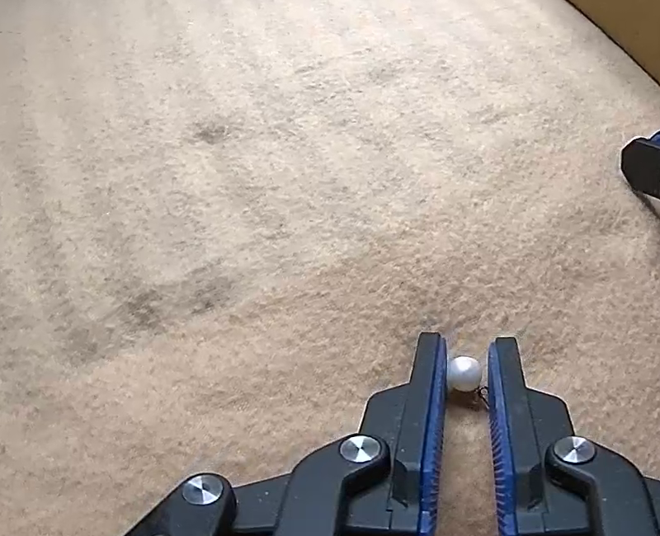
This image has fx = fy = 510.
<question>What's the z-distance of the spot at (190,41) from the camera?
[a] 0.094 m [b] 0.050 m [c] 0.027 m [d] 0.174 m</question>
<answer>d</answer>
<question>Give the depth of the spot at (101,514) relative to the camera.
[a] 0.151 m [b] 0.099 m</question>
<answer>b</answer>
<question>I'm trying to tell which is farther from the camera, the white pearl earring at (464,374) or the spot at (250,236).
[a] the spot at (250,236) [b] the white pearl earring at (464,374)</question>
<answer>a</answer>
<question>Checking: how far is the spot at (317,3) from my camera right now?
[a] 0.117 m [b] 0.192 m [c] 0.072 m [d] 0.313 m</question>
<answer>b</answer>
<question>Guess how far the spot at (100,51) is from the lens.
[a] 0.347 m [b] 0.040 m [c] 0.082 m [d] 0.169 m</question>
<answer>d</answer>
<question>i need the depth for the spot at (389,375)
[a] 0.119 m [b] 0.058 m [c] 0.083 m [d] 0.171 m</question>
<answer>a</answer>
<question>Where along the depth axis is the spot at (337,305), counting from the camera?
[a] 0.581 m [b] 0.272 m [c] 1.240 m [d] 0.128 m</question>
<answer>d</answer>
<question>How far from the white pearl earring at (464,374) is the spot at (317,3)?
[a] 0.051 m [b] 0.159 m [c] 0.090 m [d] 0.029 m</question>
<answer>b</answer>
